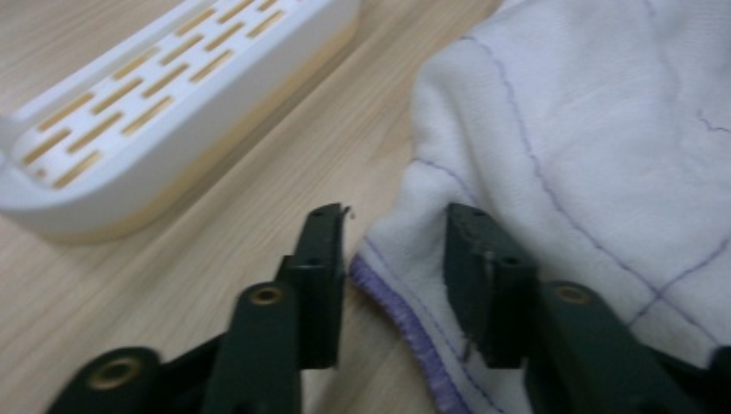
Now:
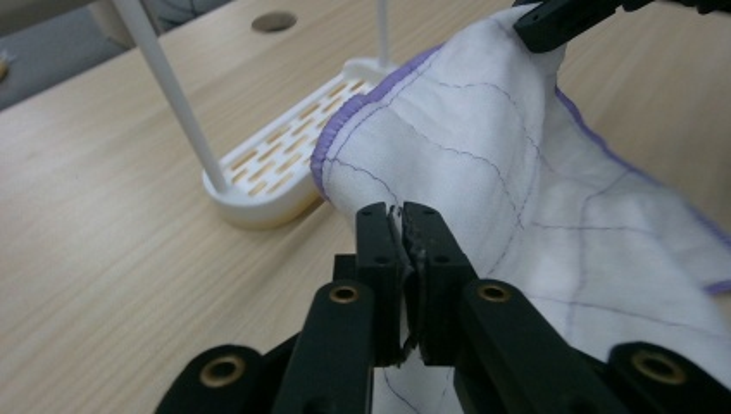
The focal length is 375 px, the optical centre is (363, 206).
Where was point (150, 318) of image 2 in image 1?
out of view
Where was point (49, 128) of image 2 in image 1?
out of view
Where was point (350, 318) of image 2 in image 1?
on the gripper
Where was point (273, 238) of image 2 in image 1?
[114, 261]
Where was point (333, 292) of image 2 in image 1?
on the gripper
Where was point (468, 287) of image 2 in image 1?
on the gripper
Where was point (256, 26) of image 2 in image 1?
out of view
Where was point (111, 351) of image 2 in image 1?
out of view
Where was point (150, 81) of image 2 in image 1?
out of view
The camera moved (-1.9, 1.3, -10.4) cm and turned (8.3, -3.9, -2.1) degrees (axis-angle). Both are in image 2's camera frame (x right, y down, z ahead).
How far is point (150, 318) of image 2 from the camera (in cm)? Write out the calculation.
Same point in image 1: out of view, so can't triangulate
Depth by eye ≈ 19.8 cm
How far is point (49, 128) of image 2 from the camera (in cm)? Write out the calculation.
Same point in image 1: out of view, so can't triangulate
Depth by eye ≈ 30.6 cm
